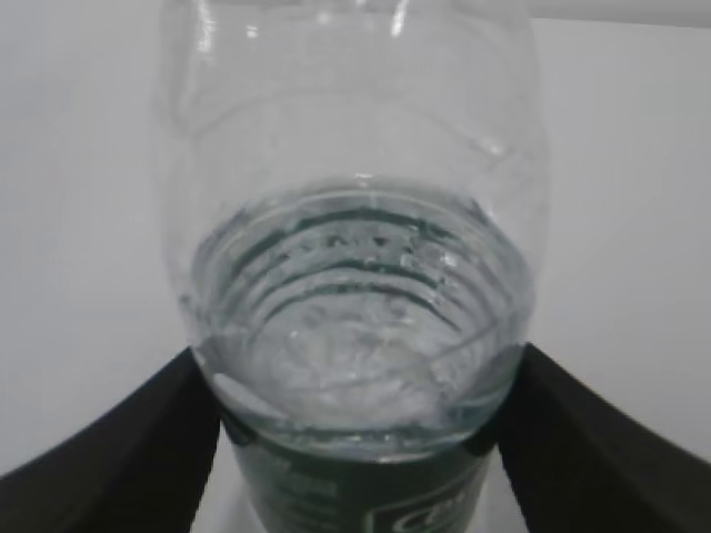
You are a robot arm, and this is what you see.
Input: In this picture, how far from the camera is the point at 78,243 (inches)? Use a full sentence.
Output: The camera is separated from the point at 78,243 by 9.4 inches.
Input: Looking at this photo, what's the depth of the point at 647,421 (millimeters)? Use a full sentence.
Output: The estimated depth of the point at 647,421 from the camera is 169 millimeters.
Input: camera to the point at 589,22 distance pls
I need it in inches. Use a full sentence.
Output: From where the picture was taken, the point at 589,22 is about 15.6 inches away.
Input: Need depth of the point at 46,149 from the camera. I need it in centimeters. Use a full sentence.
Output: The point at 46,149 has a depth from the camera of 29.6 centimeters.
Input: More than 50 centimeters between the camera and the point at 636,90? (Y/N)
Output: N
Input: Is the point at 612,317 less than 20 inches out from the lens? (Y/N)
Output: Y
